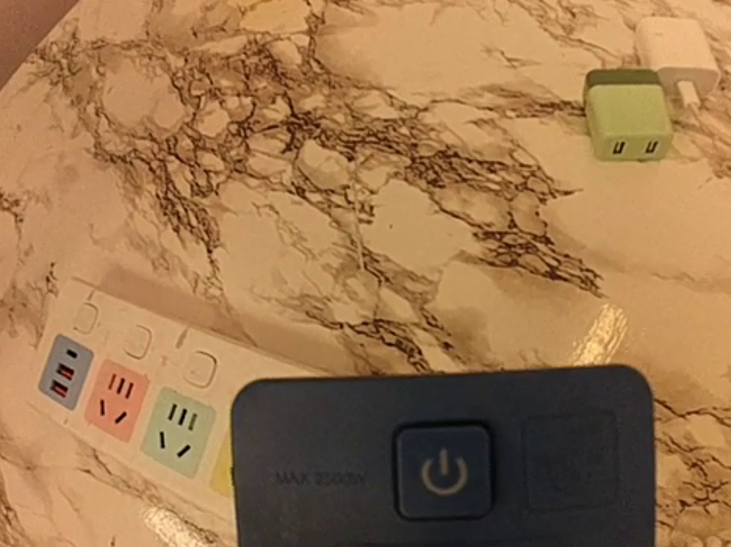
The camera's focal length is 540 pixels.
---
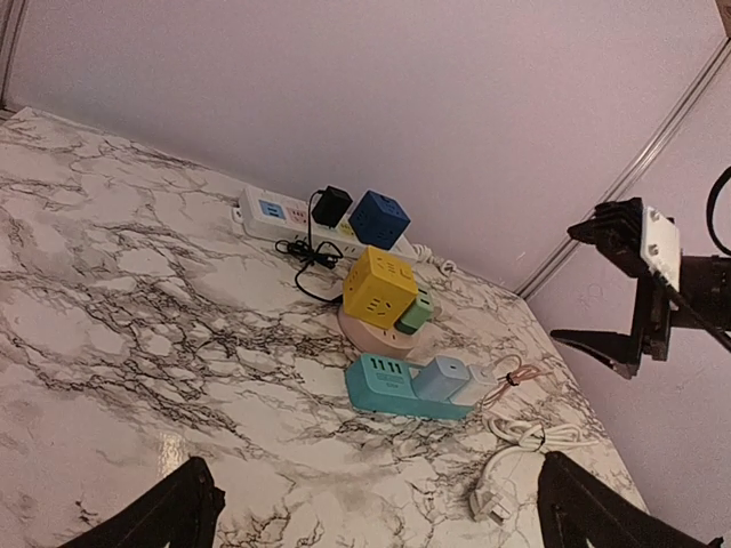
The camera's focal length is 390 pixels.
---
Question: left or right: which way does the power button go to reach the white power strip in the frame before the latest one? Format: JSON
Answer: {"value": "left"}

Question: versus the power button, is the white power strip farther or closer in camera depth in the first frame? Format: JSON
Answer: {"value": "farther"}

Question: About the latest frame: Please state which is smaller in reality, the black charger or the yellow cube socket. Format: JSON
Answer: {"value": "black charger"}

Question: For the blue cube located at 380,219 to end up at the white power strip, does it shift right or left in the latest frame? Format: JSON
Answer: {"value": "left"}

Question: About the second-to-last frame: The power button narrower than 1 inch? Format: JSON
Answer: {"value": true}

